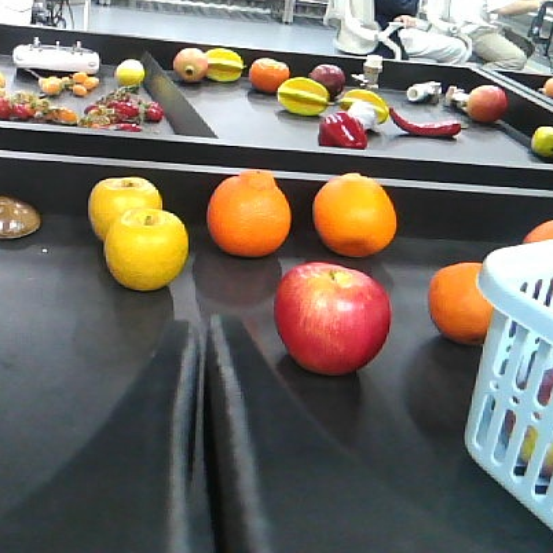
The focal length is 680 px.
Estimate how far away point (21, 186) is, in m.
0.799
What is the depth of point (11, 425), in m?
0.483
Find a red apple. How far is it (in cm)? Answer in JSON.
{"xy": [330, 306], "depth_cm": 55.2}
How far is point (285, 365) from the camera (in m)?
0.593
